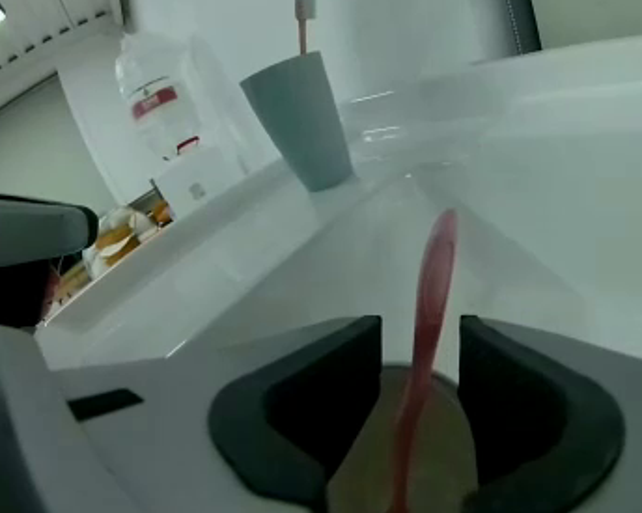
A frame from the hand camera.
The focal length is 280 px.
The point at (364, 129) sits 36 centimetres from the camera.
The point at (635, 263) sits 11 centimetres from the camera.
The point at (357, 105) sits 37 centimetres from the camera.
